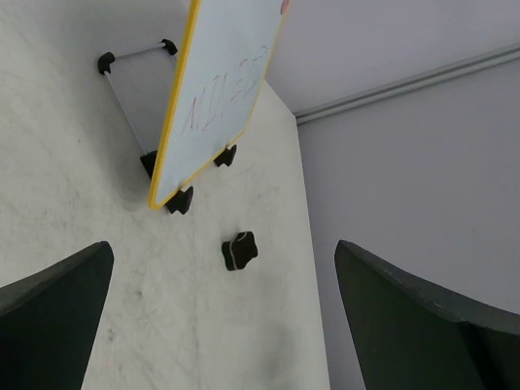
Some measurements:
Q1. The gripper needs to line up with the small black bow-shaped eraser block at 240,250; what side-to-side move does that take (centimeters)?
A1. Best guess: 2.6 cm right.

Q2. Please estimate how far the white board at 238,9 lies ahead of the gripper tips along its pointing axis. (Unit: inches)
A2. It's 10.5 in.

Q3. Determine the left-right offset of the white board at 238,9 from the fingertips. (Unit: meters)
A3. Roughly 0.015 m right for the white board at 238,9.

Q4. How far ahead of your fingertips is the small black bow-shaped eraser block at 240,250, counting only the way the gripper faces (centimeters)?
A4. 20.9 cm more.

